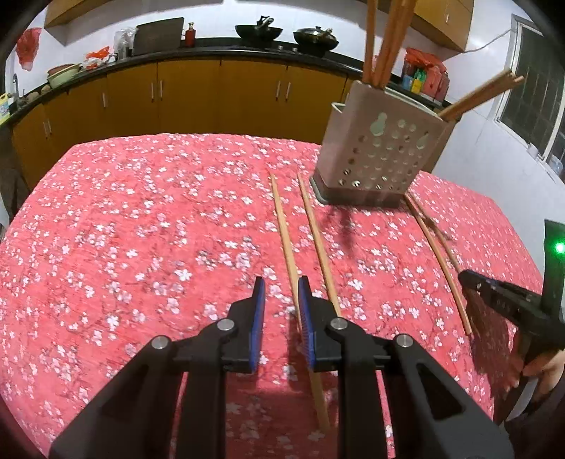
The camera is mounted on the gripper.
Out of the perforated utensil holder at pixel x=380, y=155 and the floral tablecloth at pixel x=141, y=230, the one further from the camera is the perforated utensil holder.
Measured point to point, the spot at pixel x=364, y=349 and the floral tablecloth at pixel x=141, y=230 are 20cm apart.
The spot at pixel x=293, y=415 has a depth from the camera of 10cm.
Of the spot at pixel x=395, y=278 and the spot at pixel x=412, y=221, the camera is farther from the spot at pixel x=412, y=221.
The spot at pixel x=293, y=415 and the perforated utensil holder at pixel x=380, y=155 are 24cm apart.
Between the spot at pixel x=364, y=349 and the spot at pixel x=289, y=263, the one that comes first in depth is the spot at pixel x=364, y=349.
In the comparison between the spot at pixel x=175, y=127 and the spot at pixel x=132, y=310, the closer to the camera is the spot at pixel x=132, y=310.
